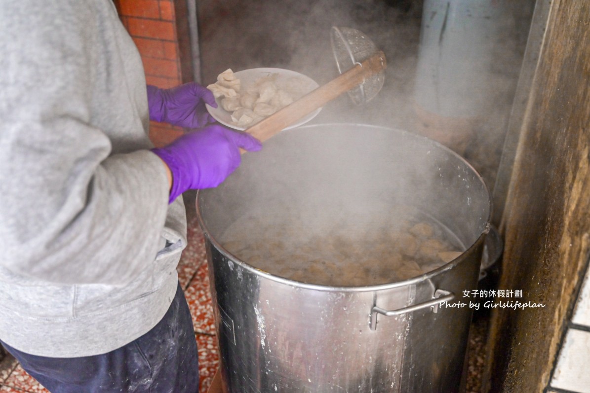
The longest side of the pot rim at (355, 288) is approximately 0.42 m.
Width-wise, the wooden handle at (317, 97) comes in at 0.03 m.
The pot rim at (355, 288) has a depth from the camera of 1.09 m.
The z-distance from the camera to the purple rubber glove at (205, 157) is 1.12 m.
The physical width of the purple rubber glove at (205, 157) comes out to 0.09 m.
